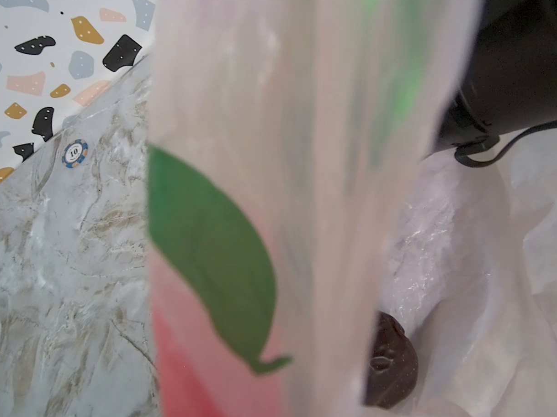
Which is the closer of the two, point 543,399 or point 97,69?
point 543,399

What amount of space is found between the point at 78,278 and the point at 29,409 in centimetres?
12.4

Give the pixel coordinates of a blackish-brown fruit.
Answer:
(390, 362)

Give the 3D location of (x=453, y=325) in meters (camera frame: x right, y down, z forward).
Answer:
(0.131, 0.081, 0.224)

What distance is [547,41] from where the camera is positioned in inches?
3.62

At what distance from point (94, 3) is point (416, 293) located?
502mm

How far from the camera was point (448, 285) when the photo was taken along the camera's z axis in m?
0.23

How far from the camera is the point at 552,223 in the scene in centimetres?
22.4

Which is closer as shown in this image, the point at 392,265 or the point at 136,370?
the point at 392,265

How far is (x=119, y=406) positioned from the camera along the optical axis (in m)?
0.29

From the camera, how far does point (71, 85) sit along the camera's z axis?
1.497 ft

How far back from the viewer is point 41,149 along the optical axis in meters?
0.45

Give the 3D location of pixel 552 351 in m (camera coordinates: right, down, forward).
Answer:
(0.187, 0.091, 0.201)

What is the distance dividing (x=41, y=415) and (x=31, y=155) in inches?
13.92

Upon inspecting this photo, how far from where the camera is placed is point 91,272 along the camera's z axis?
35.1cm

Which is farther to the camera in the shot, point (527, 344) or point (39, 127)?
point (39, 127)

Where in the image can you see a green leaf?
[212,258]

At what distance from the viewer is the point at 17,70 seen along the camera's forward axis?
0.41 meters

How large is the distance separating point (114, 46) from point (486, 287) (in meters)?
0.54
